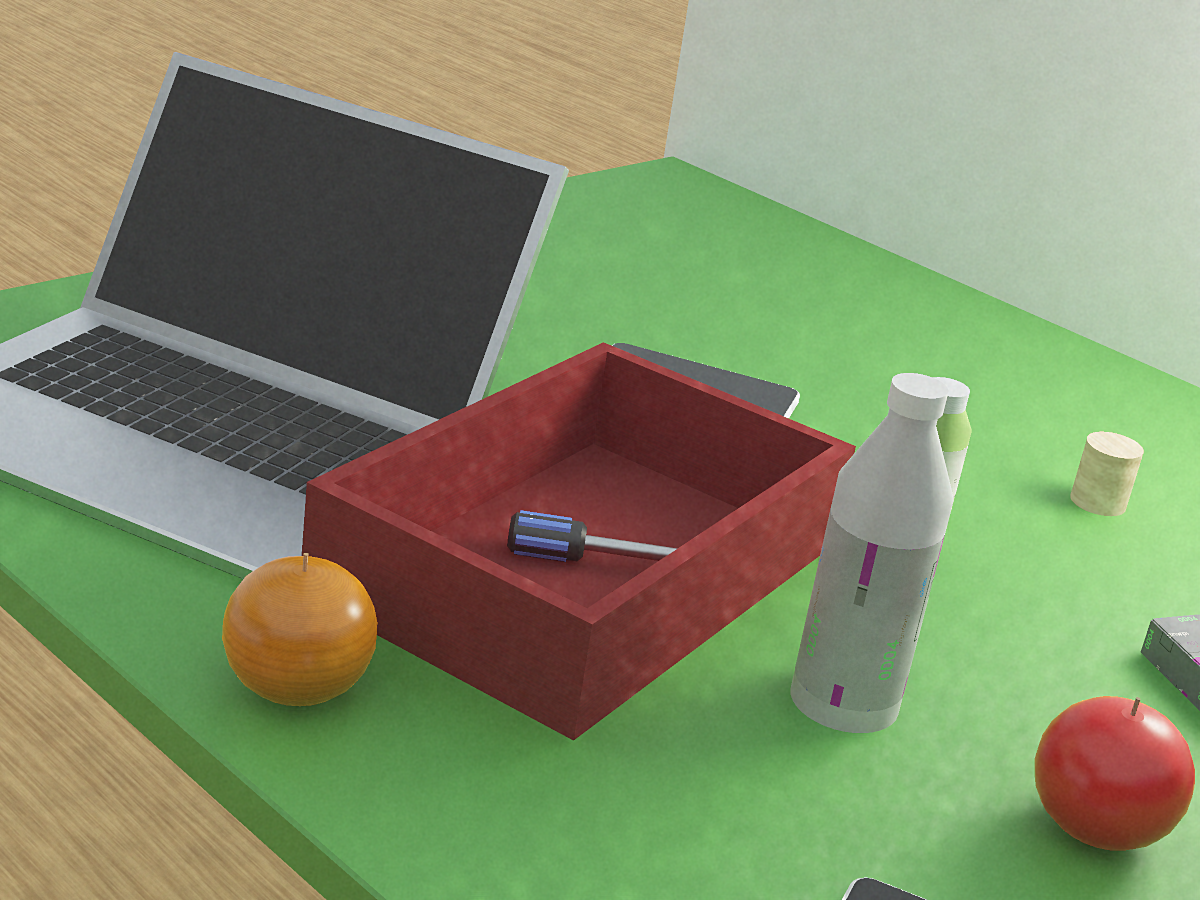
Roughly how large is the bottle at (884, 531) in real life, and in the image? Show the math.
Actual size: about 20.9 cm
Endpoints: (839, 730), (921, 375)
Size in the image = sqrt((921 - 839)^2 + (730 - 375)^2) = 364 px
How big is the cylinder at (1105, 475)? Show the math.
Actual size: about 6.0 cm
Endpoints: (1095, 513), (1118, 434)
Size in the image = sqrt((1118 - 1095)^2 + (513 - 434)^2) = 82 px
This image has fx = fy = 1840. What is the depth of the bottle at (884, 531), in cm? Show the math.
Distance = focal length * actual size / size in the image = 1840 * 20.9 / 364 = 105.6 cm
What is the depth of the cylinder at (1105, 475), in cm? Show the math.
Distance = focal length * actual size / size in the image = 1840 * 6.0 / 82 = 134.6 cm
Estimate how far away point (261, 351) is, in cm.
130.6
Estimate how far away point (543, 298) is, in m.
1.522
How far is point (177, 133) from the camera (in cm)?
135.2
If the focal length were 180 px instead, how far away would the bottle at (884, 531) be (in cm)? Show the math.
Distance = focal length * actual size / size in the image = 180 * 20.9 / 364 = 10.3 cm
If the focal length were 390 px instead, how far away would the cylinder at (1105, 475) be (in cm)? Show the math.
Distance = focal length * actual size / size in the image = 390 * 6.0 / 82 = 28.5 cm
